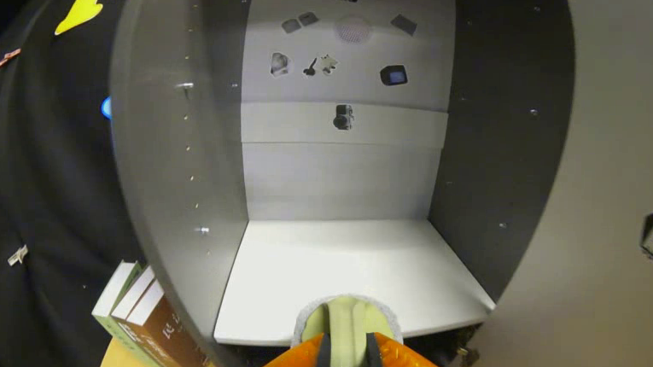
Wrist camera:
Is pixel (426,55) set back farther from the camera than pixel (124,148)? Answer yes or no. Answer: Yes.
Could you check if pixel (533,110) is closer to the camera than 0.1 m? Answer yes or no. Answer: No.
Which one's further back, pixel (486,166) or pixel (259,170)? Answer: pixel (259,170)
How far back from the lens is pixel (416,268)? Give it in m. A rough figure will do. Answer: 0.37
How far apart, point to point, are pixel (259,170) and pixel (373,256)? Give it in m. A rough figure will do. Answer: 0.25
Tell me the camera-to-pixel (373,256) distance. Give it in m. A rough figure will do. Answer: 0.40
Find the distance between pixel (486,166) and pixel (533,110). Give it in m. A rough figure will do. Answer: 0.12
